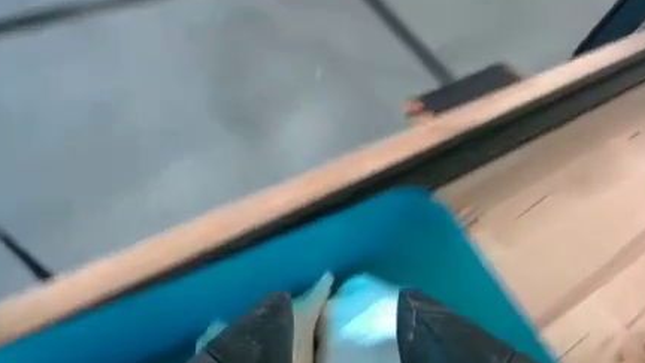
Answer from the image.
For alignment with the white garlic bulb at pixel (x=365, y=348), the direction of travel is right.
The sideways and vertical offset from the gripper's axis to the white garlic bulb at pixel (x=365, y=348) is 12 mm to the right and 51 mm down.
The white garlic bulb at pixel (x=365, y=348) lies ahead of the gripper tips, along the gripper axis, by 63 mm.
